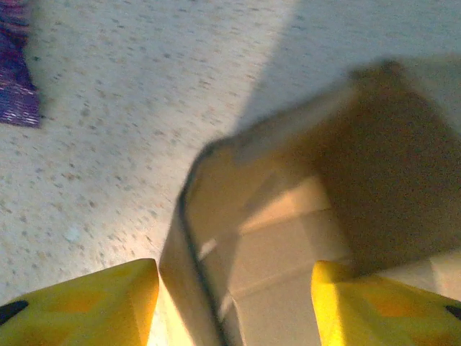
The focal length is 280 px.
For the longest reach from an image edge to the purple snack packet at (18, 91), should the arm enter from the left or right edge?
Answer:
Right
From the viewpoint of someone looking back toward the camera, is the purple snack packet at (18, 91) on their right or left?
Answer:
Right
